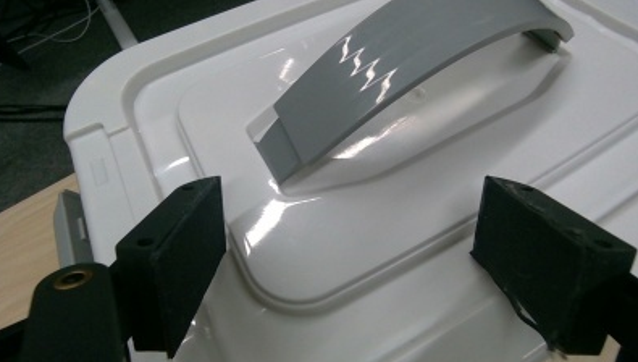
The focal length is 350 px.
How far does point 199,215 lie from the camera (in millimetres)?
89

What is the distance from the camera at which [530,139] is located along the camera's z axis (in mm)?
166

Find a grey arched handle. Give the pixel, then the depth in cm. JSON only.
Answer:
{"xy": [414, 60], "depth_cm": 10.6}

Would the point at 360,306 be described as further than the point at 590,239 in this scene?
Yes

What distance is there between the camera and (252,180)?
16.2 cm

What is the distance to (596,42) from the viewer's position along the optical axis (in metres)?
0.198

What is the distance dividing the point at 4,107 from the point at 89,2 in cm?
64.9

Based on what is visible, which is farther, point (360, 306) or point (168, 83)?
point (168, 83)

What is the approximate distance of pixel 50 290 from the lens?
0.202ft

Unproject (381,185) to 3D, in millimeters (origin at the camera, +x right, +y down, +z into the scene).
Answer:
(28, 2, 156)

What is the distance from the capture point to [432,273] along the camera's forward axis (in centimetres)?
12.1

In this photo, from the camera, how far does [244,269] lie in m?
0.126

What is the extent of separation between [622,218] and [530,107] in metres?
0.068

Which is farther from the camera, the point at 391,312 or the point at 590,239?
the point at 391,312

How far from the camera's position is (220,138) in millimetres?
177

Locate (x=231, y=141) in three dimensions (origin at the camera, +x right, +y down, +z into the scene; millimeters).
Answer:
(-44, -20, 175)

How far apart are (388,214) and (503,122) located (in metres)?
0.081

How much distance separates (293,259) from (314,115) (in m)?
0.053
